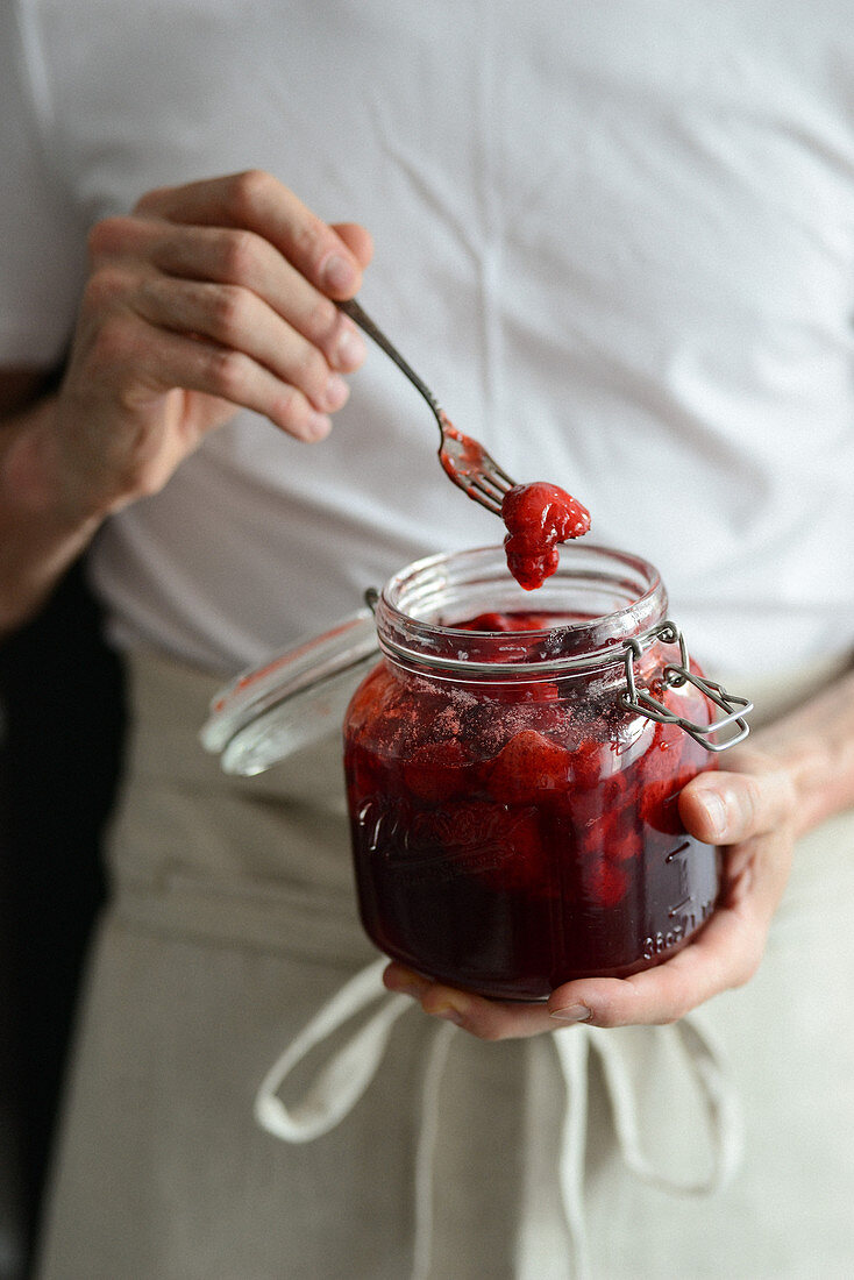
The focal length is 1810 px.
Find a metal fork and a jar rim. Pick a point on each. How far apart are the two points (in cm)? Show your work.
Metal fork: pixel (455, 442), depth ~ 57.8 cm
Jar rim: pixel (486, 583), depth ~ 60.0 cm
Difference across the image ~ 4.6 cm
Depth difference = 60.0 - 57.8 = 2.2 cm
Straight-line distance = sqrt(difference across the image**2 + depth difference**2) = sqrt(4.6**2 + 2.2**2) = 5.1 cm
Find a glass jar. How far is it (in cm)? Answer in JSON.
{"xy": [519, 769], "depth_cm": 49.8}
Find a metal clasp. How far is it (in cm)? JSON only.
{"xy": [675, 682], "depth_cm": 51.6}
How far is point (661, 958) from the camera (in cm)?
54.1
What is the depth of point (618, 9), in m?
0.65
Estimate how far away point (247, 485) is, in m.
0.73
